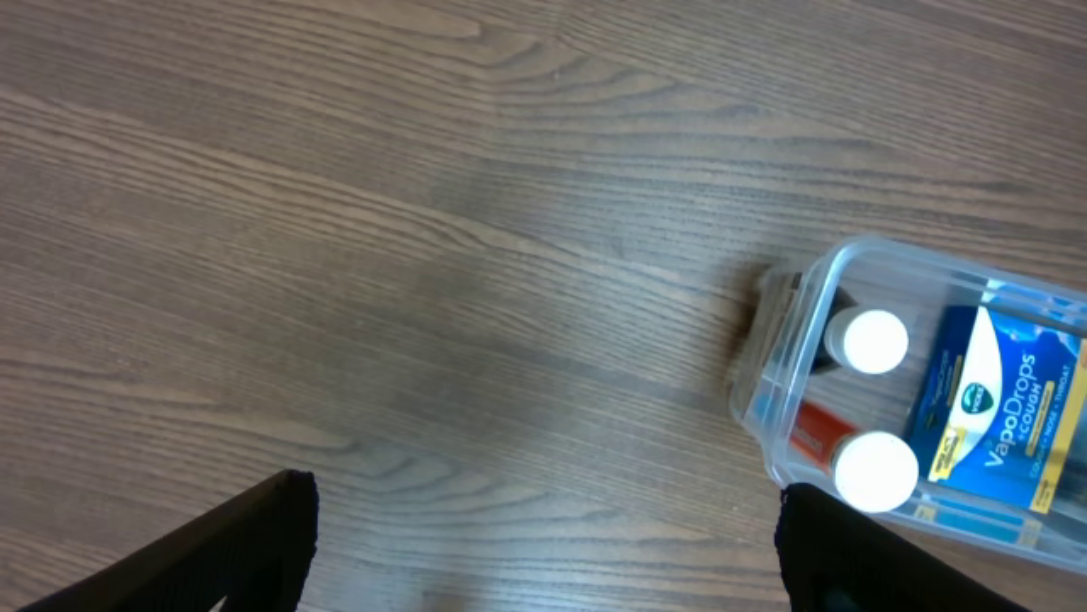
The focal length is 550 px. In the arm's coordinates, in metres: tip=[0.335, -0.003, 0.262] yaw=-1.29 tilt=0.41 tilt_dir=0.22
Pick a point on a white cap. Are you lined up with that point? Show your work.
White cap: at (873, 470)
Where the gripper would land: (533, 339)
Offset right in the image ≈ 0.143 m
Offset up in the image ≈ -0.039 m
Image right, in the arm's axes = (cos(yaw), sin(yaw)) = (cos(-1.29), sin(-1.29)) = (0.277, -0.961)
Image up, in the arm's axes = (-sin(yaw), cos(yaw)) = (0.961, 0.277)
Move = offset right · image right + offset up · image up = 0.143 · (0.277, -0.961) + (-0.039) · (0.961, 0.277) = (0.002, -0.148) m
Target = tip + move = (0.335, -0.003) + (0.002, -0.148) = (0.337, -0.151) m
Distance to move = √(0.002² + (-0.148)²) = 0.148 m
Lined up (within 0.02 m)? 0.148 ≥ 0.02, so no
